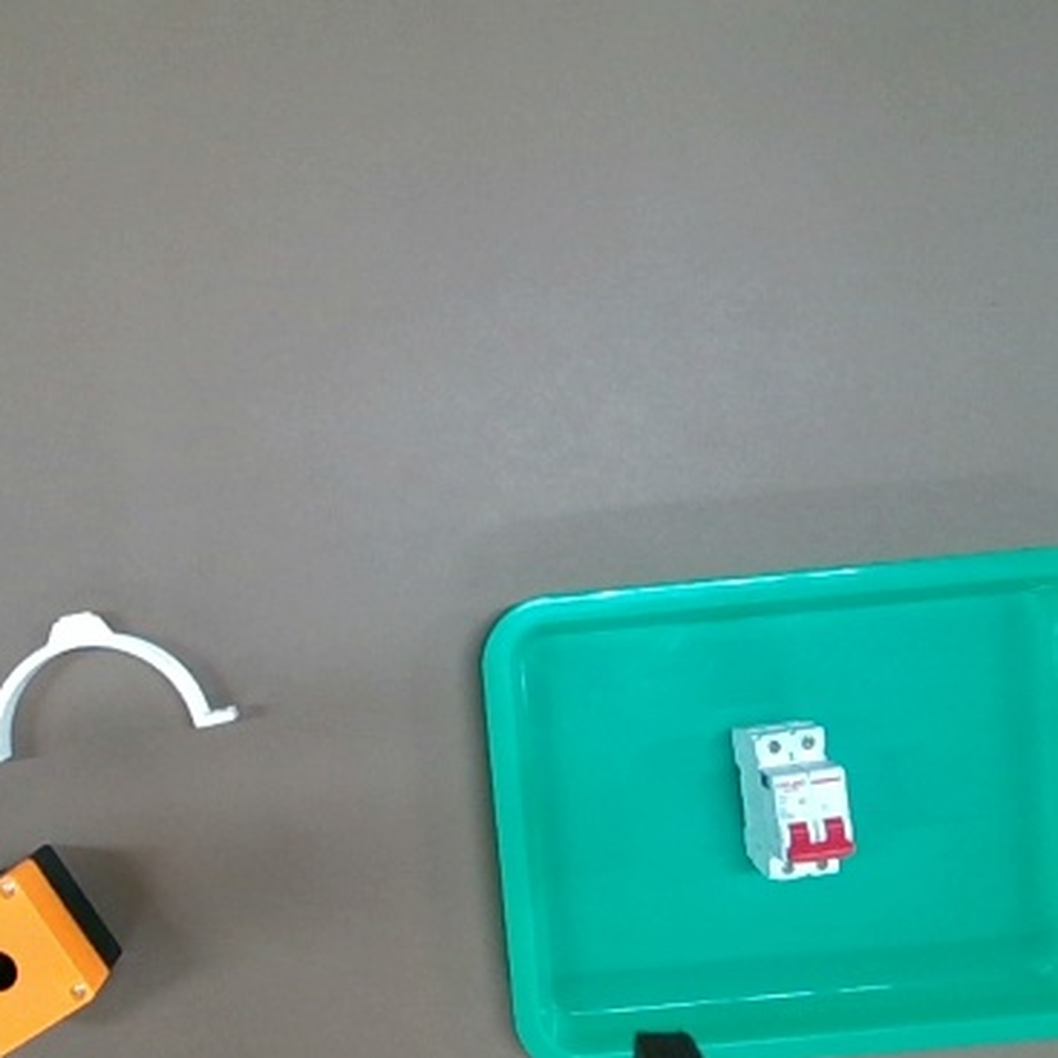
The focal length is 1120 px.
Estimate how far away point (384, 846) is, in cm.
62.4
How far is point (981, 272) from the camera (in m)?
0.585
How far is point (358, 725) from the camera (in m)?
0.617
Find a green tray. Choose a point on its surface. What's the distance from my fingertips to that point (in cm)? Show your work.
Where the fingertips would meet: pixel (305, 1056), depth ≈ 16.4 cm
Green tray: pixel (958, 681), depth ≈ 60.5 cm
Ahead = object depth - fingertip depth = 60.5 - 16.4 = 44.1 cm
Right of the fingertips ≈ 32.7 cm
Down from the fingertips ≈ -4.3 cm
Distance = √(ahead² + right² + down²) = √(44.1² + 32.7² + (-4.3)²) = 55.1 cm
